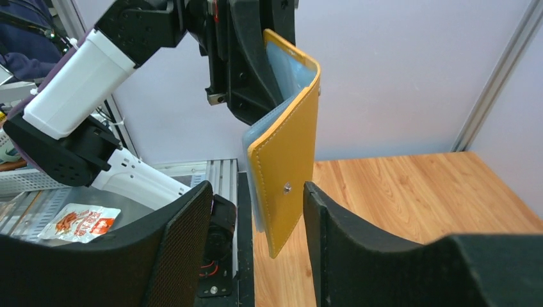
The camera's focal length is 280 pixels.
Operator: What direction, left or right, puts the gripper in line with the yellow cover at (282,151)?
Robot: right
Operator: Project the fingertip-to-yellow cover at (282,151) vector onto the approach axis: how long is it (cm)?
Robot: 1
